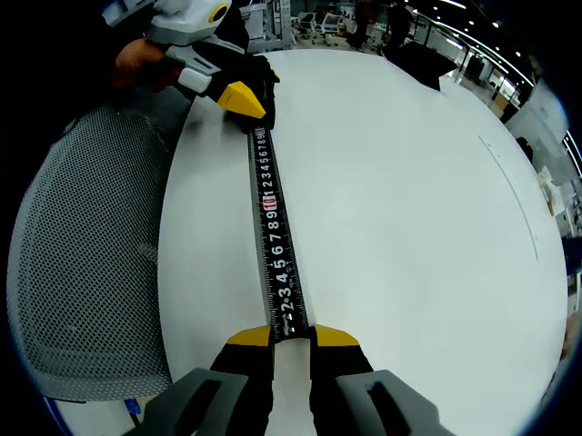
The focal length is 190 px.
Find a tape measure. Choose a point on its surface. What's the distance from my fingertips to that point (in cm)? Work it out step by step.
Where the fingertips would meet: pixel (298, 317), depth ≈ 12.5 cm
Tape measure: pixel (277, 263), depth ≈ 12.3 cm
Ahead = object depth - fingertip depth = 12.3 - 12.5 = -0.2 cm
Right of the fingertips ≈ -1.4 cm
Down from the fingertips ≈ -4.0 cm
Straight-line distance = sqrt(ahead^2 + right^2 + down^2) = sqrt((-0.2)^2 + (-1.4)^2 + (-4.0)^2) = 4.2 cm
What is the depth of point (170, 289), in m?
0.134
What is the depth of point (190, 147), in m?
0.191
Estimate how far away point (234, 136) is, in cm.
19.1
